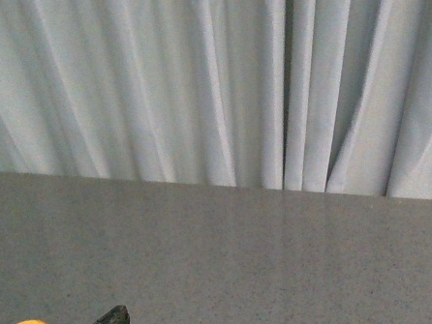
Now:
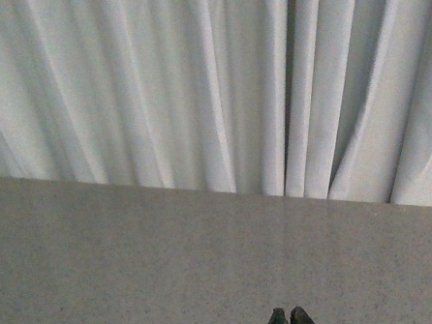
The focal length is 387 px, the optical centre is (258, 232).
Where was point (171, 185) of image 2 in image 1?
[173, 179]
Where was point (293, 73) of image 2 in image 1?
[292, 70]
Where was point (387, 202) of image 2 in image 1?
[383, 195]
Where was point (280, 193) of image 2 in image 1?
[279, 187]
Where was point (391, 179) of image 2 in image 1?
[387, 173]
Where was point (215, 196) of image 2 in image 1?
[215, 190]
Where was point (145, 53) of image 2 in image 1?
[148, 50]
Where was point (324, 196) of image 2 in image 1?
[322, 190]
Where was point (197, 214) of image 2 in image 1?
[198, 207]
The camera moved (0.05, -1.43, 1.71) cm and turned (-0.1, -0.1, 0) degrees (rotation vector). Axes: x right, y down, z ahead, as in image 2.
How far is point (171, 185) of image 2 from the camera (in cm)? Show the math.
Same point in image 1: (173, 179)
Lens distortion: small
With the camera's turn undone = (173, 179) rotated by (0.1, 0.1, 0) degrees = (174, 178)
Parallax in y = 178 - 185 = -7 px, too small to triangulate
Depth: about 72.6 cm
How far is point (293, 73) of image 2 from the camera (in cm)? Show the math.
Same point in image 1: (292, 70)
Lens distortion: small
With the camera's turn undone = (292, 70) rotated by (0.1, 0.1, 0) degrees = (293, 69)
Parallax in y = 69 - 73 = -4 px, too small to triangulate
Depth: about 54.2 cm
